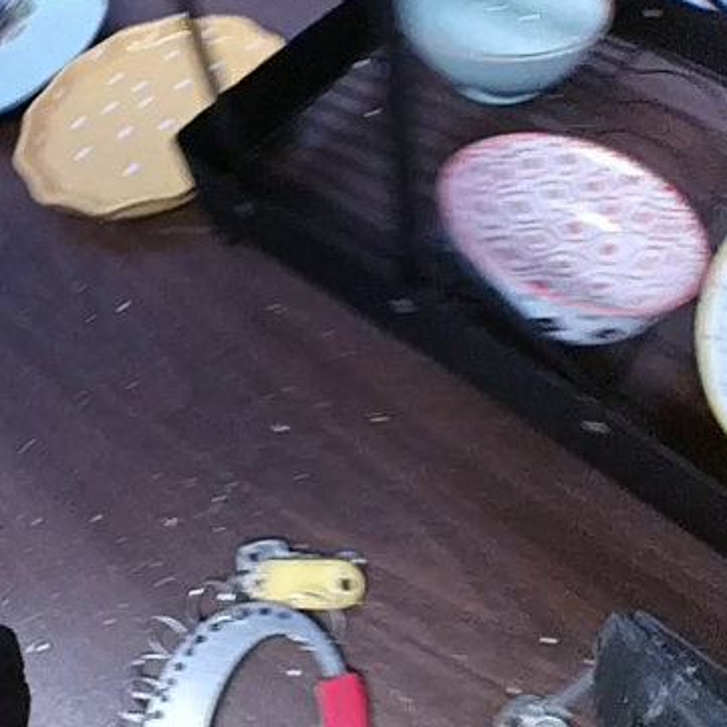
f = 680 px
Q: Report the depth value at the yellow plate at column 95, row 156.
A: about 44.2cm
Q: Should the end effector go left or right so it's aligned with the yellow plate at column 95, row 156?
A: left
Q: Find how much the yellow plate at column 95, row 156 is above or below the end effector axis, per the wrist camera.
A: up: 0.3cm
